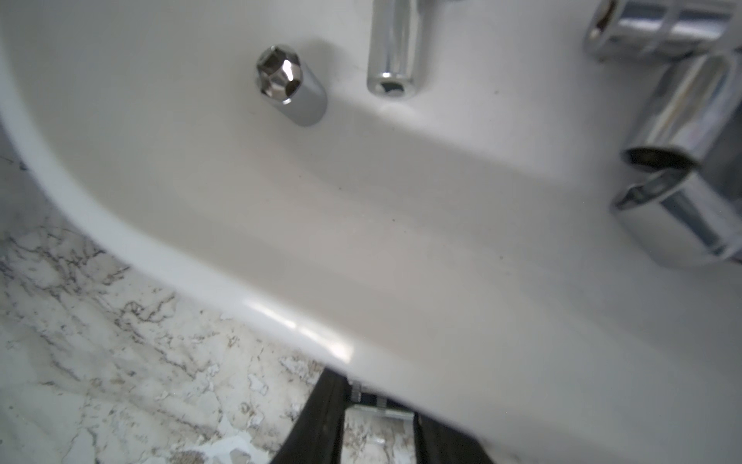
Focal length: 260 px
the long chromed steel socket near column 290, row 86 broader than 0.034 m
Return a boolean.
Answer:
False
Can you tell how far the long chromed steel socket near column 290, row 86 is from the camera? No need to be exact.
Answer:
Maybe 3 in.
